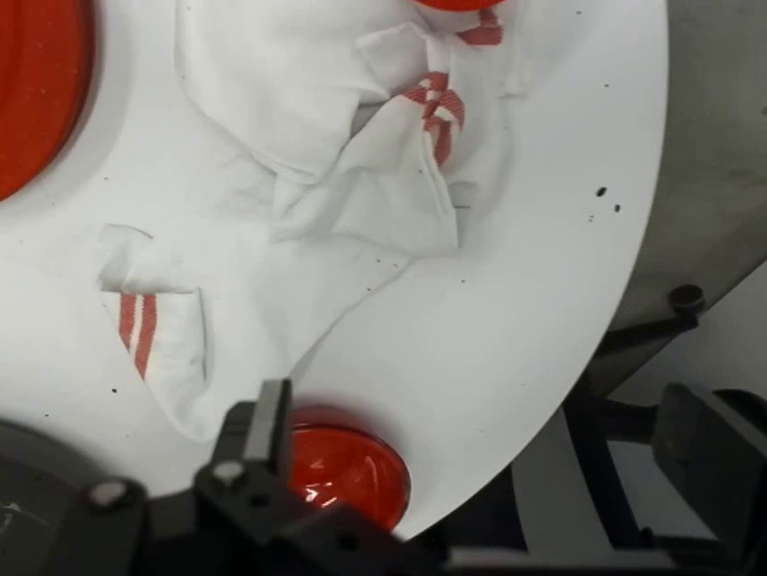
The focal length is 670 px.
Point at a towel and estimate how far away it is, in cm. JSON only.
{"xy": [351, 88], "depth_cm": 40.1}
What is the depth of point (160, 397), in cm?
52.8
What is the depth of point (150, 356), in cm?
50.4
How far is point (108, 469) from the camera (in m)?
0.589
